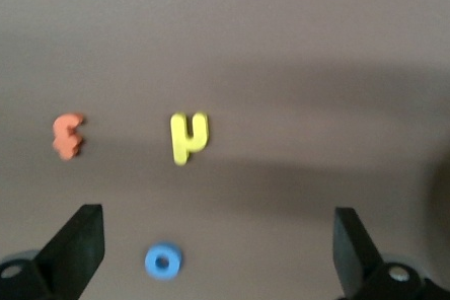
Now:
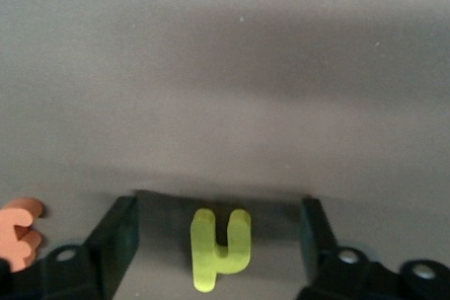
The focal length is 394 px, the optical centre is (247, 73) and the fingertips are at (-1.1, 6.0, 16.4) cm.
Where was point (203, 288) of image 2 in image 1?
[180, 162]
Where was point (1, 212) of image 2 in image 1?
[60, 118]
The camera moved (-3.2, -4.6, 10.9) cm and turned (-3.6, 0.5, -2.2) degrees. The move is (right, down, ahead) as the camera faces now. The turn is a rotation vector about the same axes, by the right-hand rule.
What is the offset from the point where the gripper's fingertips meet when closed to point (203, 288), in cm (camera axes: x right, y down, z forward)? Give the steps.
In image 1: (180, 162)
Lens distortion: small
With the camera's turn undone = (180, 162) rotated by (3.6, -0.5, 2.2) degrees = (174, 134)
Disparity in y = 134 - 288 = -154 px
Pixels from centre = 134 - 73 = 61 px
Depth = (focal length * move down - pixels from centre * move ahead) / disparity = (394 * (-4.6) - 61 * 10.9) / (-154) = (-1812.4 - 664.9) / (-154) = -2477.3 / (-154) = 16.1 cm
Right of the camera = (x - centre x) * depth / focal length = (203 - 247) * 16.1 / 394 = -1.8 cm
Down from the camera = (y - centre y) * depth / focal length = (288 - 73) * 16.1 / 394 = 8.8 cm
From the fingertips = (right, down, depth) - fingertips = (-1.8, 8.8, 16.1) - (-1.1, 6.0, 16.4) = (-0.7, 2.8, -0.3) cm
If I closed now, would that point be between the fingertips? no
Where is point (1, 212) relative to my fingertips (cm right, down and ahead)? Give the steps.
In image 1: (60, 118)
Lens distortion: small
With the camera's turn undone = (60, 118) rotated by (3.6, -0.5, 2.2) degrees = (56, 86)
Disparity in y = 86 - 212 = -126 px
Pixels from centre = 86 - 73 = 13 px
Depth = (focal length * move down - pixels from centre * move ahead) / disparity = (394 * (-4.6) - 13 * 10.9) / (-126) = (-1812.4 - 141.7) / (-126) = -1954.1 / (-126) = 15.5 cm
Right of the camera = (x - centre x) * depth / focal length = (1 - 247) * 15.5 / 394 = -9.7 cm
Down from the camera = (y - centre y) * depth / focal length = (212 - 73) * 15.5 / 394 = 5.5 cm
From the fingertips = (right, down, depth) - fingertips = (-9.7, 5.5, 15.5) - (-1.1, 6.0, 16.4) = (-8.6, -0.5, -0.9) cm
If I closed now, would that point be between the fingertips? no
